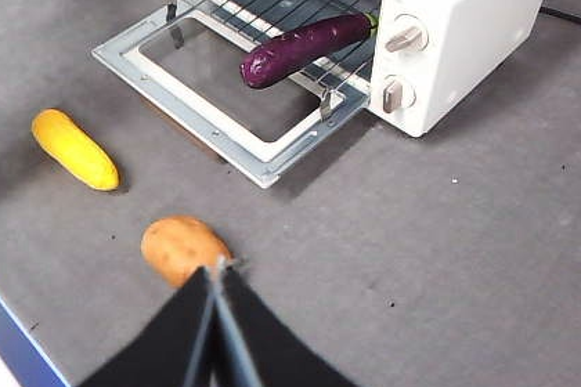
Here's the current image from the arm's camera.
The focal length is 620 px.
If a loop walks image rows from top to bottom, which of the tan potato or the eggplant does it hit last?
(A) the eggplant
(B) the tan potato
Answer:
(B) the tan potato
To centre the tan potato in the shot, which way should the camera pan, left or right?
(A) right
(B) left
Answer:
(B) left
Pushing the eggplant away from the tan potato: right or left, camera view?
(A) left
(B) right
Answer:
(B) right
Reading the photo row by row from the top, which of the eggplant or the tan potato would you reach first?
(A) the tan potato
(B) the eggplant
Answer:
(B) the eggplant
